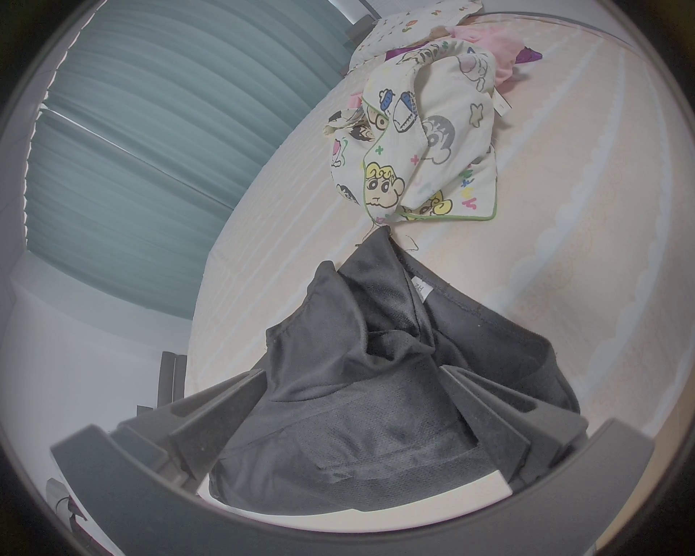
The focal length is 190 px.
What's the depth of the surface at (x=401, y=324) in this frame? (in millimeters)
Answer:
Depth: 139 mm.
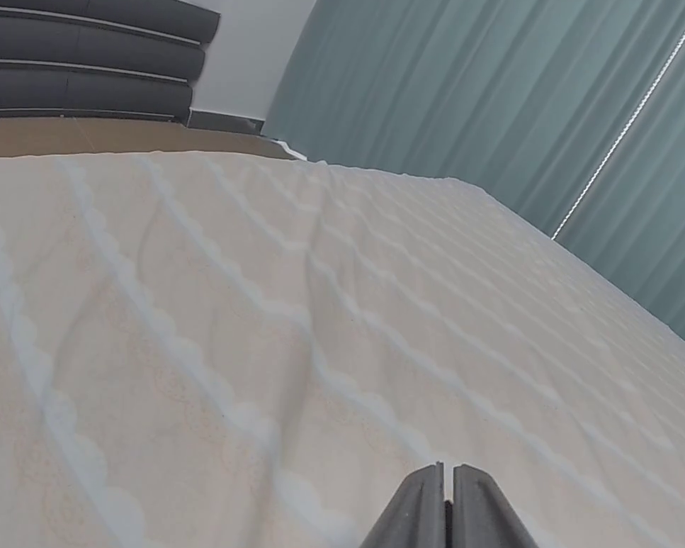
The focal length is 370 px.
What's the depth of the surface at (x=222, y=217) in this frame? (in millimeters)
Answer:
Depth: 347 mm.
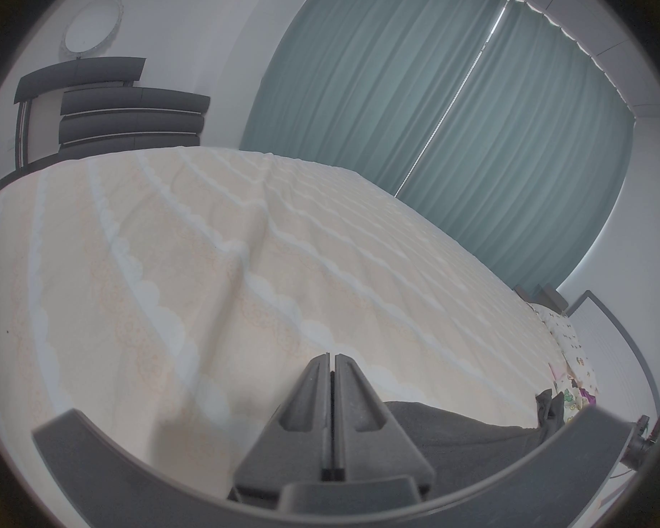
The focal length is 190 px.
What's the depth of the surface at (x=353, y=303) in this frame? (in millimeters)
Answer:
Depth: 166 mm.
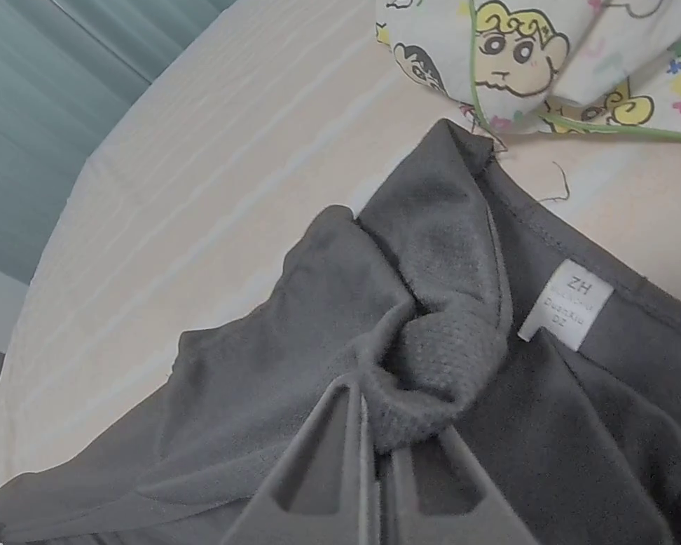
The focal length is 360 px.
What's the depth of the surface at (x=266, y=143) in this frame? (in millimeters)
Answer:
Depth: 292 mm.
